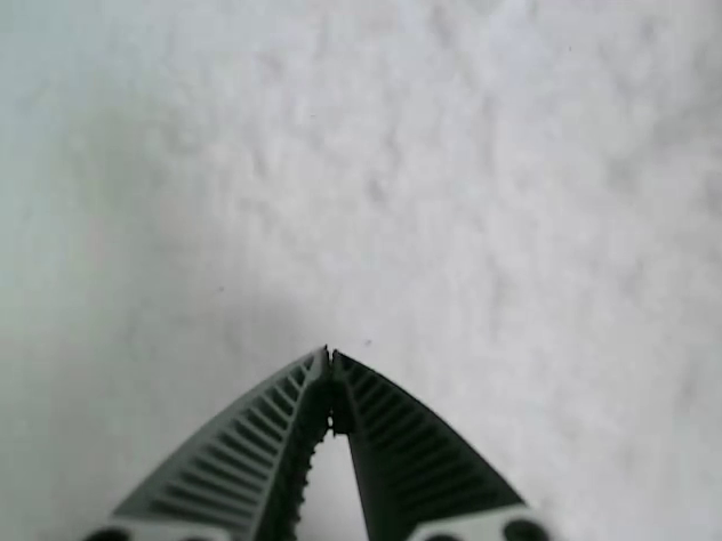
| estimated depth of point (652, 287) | 13.5 centimetres |
